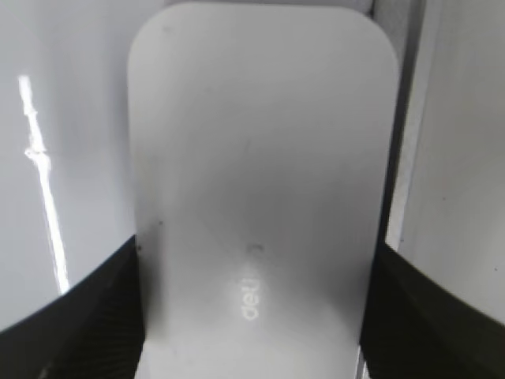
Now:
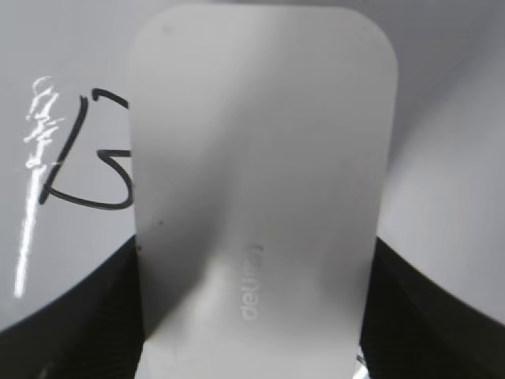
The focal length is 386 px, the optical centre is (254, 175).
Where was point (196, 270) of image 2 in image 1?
moved
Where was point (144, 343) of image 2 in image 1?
moved
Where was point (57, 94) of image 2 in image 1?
out of view
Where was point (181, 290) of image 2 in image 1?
moved
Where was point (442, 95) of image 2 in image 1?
out of view
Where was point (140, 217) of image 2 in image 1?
moved
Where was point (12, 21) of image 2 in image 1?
out of view
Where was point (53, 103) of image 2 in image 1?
out of view
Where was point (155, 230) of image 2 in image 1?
moved
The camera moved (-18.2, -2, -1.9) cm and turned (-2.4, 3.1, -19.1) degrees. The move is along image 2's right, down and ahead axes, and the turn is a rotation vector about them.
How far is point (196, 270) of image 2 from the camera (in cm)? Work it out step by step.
Same point in image 1: it moved, so can't triangulate
Depth ≈ 10.0 cm
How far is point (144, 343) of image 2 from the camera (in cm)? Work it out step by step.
Same point in image 1: it moved, so can't triangulate
Depth ≈ 10.9 cm
